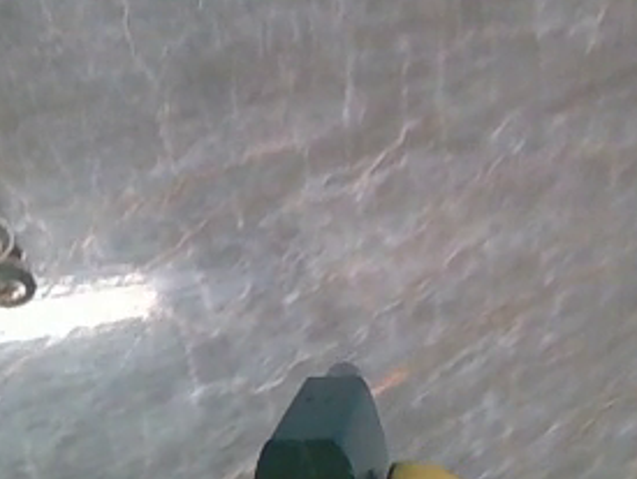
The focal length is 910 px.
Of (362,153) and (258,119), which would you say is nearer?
(258,119)

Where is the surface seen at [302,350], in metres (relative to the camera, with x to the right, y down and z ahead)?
(-0.005, 0.035, 0.290)

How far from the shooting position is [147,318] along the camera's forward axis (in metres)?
0.24

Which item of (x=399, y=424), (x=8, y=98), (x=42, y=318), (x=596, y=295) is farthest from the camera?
(x=596, y=295)

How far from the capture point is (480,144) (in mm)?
299

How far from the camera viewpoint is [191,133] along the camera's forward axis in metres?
0.23

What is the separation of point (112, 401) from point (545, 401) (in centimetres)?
22.0

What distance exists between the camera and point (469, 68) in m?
0.28

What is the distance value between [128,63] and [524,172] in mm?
163

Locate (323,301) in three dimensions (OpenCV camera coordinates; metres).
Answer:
(0.001, 0.019, 0.285)

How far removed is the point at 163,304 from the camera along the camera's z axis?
246 mm

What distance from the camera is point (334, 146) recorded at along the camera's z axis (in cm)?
26.0

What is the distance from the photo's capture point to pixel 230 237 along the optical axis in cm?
25.0

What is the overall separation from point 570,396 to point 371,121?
209 mm

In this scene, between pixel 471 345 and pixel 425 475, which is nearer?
pixel 425 475

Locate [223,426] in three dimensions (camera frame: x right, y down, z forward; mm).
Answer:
(-29, 57, 283)

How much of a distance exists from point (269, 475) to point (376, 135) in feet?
0.64

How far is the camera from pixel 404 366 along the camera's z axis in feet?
1.07

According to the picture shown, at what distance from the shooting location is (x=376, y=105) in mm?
263

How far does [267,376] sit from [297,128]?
8.2 centimetres

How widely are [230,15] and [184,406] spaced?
0.12 m

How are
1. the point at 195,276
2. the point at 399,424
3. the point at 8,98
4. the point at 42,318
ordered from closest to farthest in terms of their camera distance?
the point at 8,98 < the point at 42,318 < the point at 195,276 < the point at 399,424
